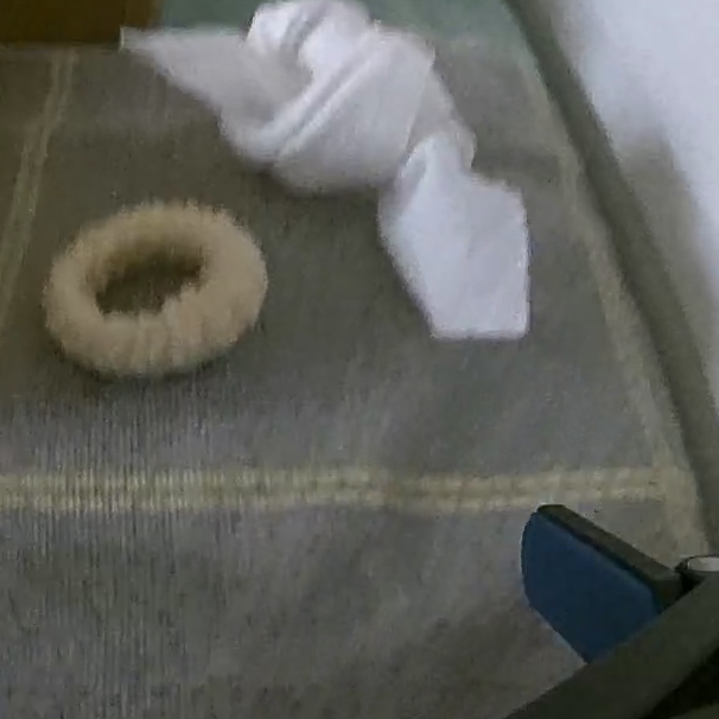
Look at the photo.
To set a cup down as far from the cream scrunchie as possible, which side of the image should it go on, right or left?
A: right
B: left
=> A: right
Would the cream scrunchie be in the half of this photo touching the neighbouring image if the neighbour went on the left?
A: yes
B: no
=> A: yes
